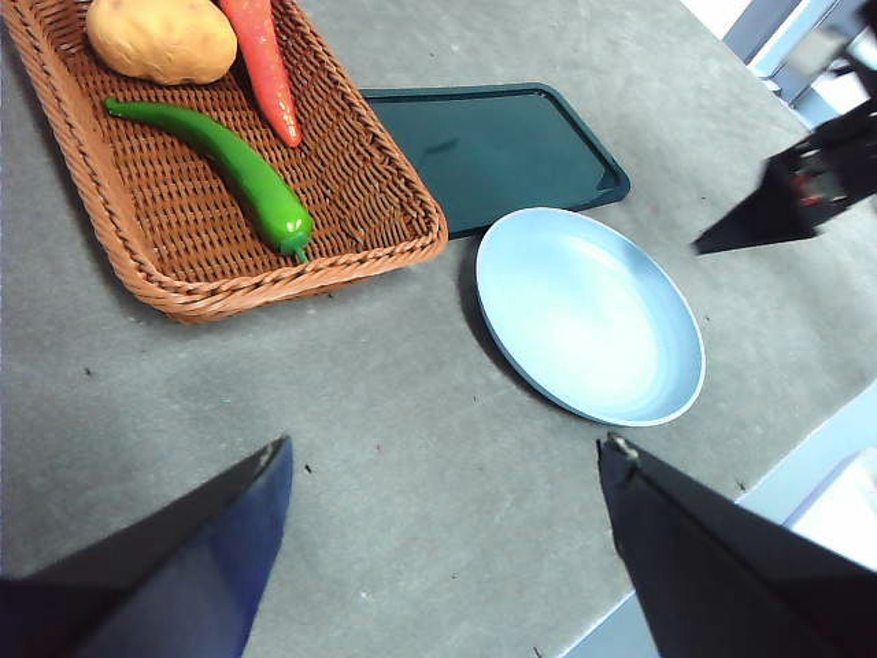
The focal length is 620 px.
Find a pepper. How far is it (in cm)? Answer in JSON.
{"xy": [226, 162], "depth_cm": 39.1}
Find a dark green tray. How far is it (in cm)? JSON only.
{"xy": [492, 147], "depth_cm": 57.0}
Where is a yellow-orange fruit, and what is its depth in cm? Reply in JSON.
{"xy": [162, 39], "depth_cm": 39.9}
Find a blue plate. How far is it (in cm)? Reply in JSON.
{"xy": [588, 314], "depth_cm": 49.7}
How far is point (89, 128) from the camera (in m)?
0.369
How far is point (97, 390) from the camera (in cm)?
31.8
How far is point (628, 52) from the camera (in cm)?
81.3
